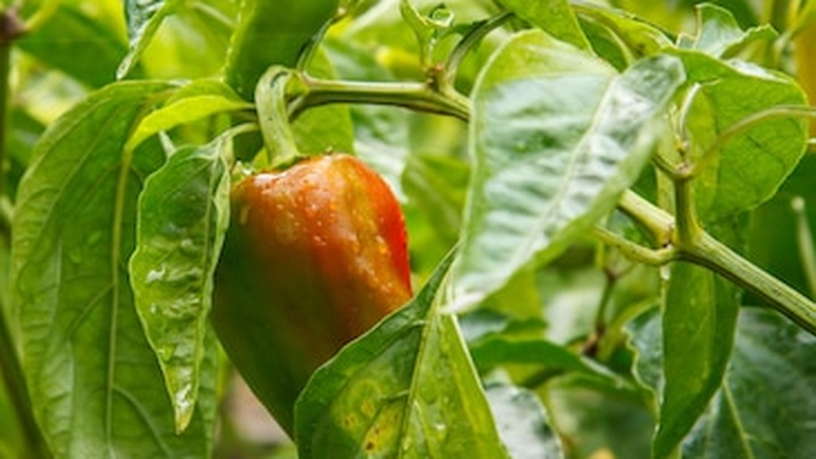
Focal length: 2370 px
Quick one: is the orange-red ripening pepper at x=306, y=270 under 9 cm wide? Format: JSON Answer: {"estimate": true}
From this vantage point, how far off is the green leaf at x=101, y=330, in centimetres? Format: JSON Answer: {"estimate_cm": 69.1}
